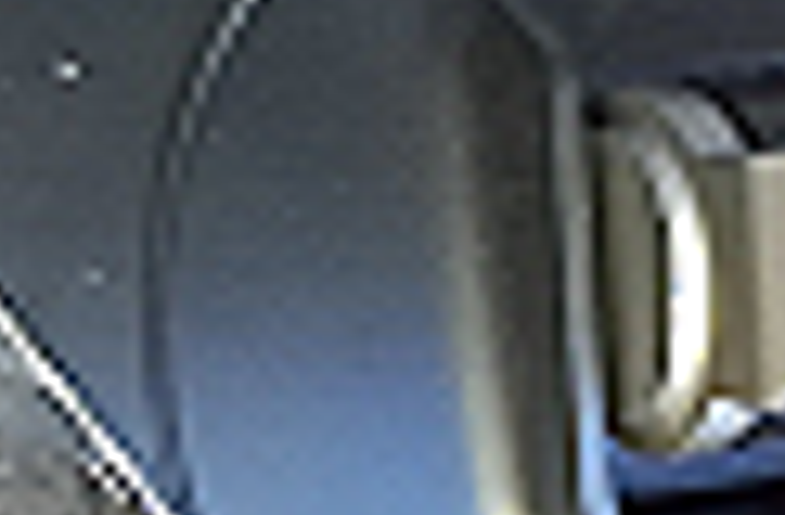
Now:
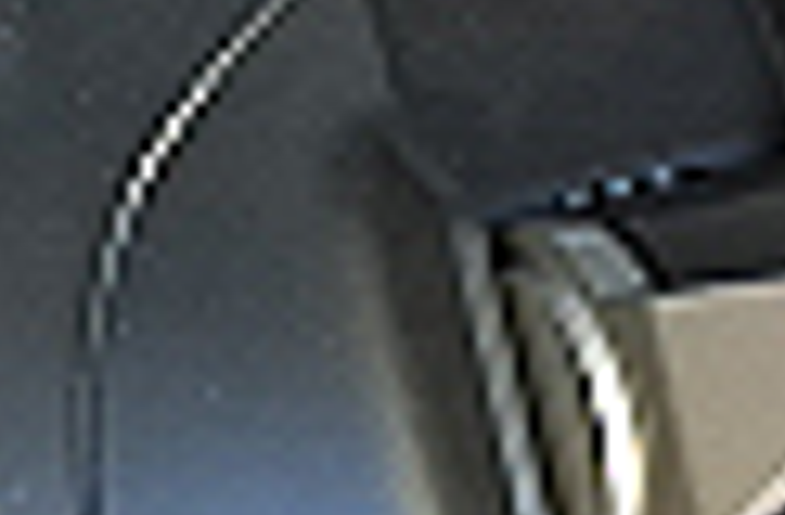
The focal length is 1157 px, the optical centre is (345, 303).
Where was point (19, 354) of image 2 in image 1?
[110, 146]
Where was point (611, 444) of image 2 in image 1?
[679, 305]
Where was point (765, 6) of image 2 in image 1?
out of view
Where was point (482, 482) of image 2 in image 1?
[541, 333]
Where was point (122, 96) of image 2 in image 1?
out of view
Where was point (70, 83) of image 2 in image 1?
out of view
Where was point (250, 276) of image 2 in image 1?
[342, 106]
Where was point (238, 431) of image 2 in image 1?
[310, 253]
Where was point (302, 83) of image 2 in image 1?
out of view
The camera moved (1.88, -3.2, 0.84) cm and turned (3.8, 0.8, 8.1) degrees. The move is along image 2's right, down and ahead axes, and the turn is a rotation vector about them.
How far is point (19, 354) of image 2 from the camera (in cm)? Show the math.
Same point in image 1: (110, 146)
Lens distortion: small
With the camera's turn undone = (110, 146) rotated by (-3.8, -0.8, -8.1) degrees = (80, 259)
Disparity in y = 259 - 354 = -95 px
Pixels from centre = 259 - 303 = -44 px
Depth = (focal length * move down - pixels from centre * move ahead) / disparity = (1157 * (-3.2) - (-44) * 0.84) / (-95) = (-3702.4 - (-36.96)) / (-95) = -3665.44 / (-95) = 38.6 cm
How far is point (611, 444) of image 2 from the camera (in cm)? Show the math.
Same point in image 1: (679, 305)
Lens distortion: small
With the camera's turn undone = (679, 305) rotated by (-3.8, -0.8, -8.1) degrees = (664, 336)
Disparity in y = 336 - 444 = -108 px
Pixels from centre = 336 - 303 = 33 px
Depth = (focal length * move down - pixels from centre * move ahead) / disparity = (1157 * (-3.2) - 33 * 0.84) / (-108) = (-3702.4 - 27.72) / (-108) = -3730.12 / (-108) = 34.5 cm
